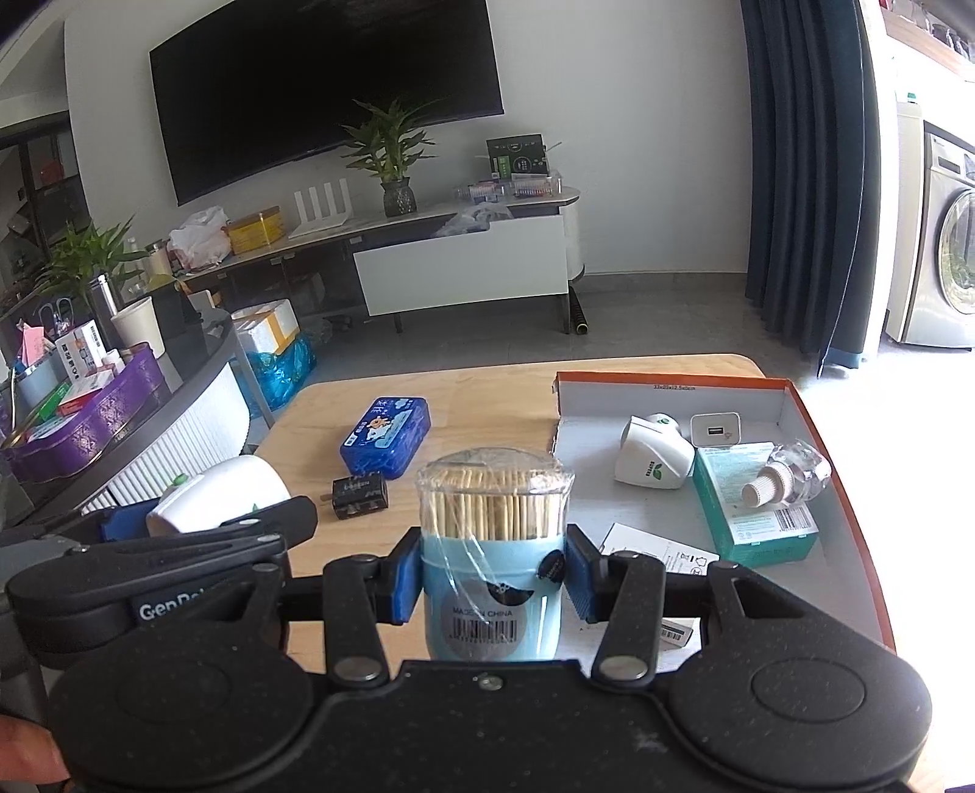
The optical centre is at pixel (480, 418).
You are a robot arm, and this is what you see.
(1) What is the camera-relative position of the white dispenser, in m, with the axes x right, y down, z forward?
Solution: (0.120, 0.024, 0.315)
(2) How many m is the blue toothpick jar from the camera along each axis? The axes are x right, y down, z forward; give signed x, y, z.
Solution: (0.001, 0.027, 0.112)
